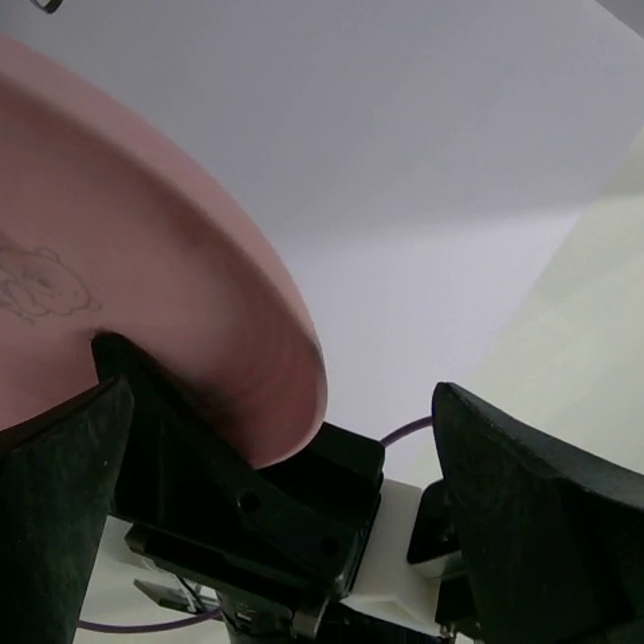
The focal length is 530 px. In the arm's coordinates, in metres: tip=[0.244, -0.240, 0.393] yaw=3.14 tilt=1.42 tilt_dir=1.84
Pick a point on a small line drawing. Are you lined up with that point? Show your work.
Small line drawing: at (23, 275)
Spot straight below the gripper: (280, 387)
Gap right in the image ~ -0.024 m
Gap up in the image ~ -0.031 m (as if seen from straight overhead; perspective puts the point's pixel above the landing spot)
Image right, in the arm's axes = (cos(yaw), sin(yaw)) = (cos(3.14), sin(3.14)) = (-1.000, 0.002)
Image up, in the arm's axes = (-sin(yaw), cos(yaw)) = (-0.002, -1.000)
Move = gap right * image right + gap up * image up = -0.024 * (-1.000, 0.002) + (-0.031) * (-0.002, -1.000) = (0.024, 0.031) m
Goal = tip + move = (0.244, -0.240) + (0.024, 0.031) = (0.268, -0.209) m
Distance to move = sqrt(0.024**2 + 0.031**2) = 0.039 m
Lined up (within 0.02 m)? 0.039 >= 0.02, so no
